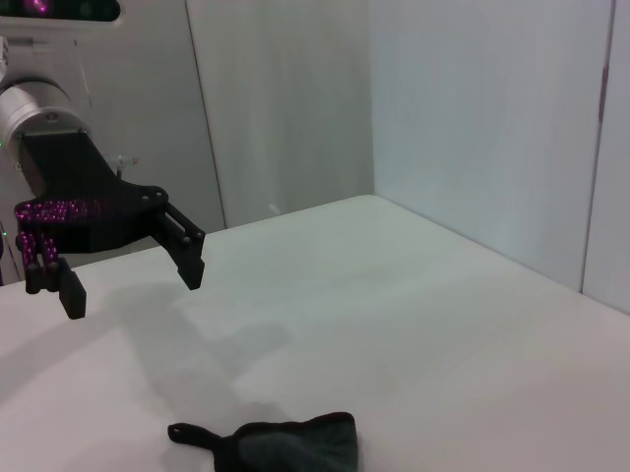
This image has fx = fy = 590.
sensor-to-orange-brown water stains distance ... Orange-brown water stains not found
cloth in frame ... Y
